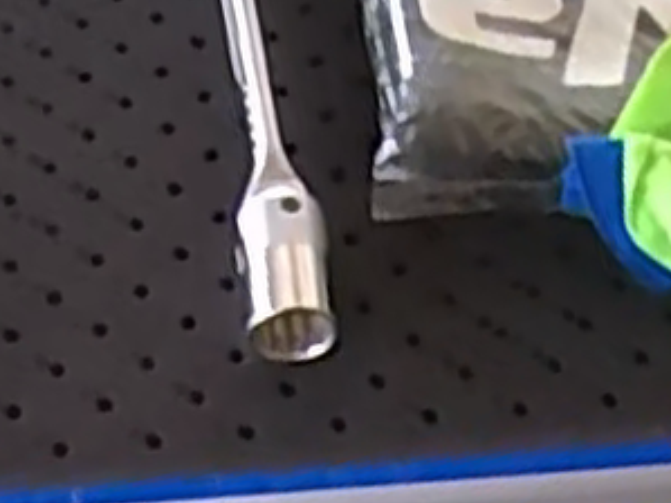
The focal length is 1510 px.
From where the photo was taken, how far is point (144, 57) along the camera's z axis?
0.443 metres

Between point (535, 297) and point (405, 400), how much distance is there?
0.157ft

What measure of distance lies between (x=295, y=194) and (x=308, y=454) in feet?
0.215

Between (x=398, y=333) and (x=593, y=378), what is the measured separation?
0.049 m

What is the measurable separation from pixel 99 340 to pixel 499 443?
0.103 metres

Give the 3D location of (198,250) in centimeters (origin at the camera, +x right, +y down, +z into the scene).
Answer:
(-3.6, 0.0, 40.0)

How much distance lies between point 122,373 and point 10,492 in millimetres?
40

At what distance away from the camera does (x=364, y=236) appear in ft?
1.327

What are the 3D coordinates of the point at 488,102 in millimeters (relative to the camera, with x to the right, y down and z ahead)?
(41, -40, 410)

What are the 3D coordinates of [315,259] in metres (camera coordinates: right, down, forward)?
(-0.005, 0.002, 0.376)

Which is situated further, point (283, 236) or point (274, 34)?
point (274, 34)

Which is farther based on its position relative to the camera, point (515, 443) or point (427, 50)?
point (427, 50)

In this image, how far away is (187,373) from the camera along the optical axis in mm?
376

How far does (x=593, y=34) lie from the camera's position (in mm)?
441

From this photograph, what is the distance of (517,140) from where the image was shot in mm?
407

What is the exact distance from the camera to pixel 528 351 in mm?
385

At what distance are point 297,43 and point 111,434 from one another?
0.142m

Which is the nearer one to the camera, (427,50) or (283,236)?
(283,236)

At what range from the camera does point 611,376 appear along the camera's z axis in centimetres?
38.2

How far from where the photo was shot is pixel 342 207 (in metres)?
0.410

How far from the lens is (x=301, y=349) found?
1.222 feet
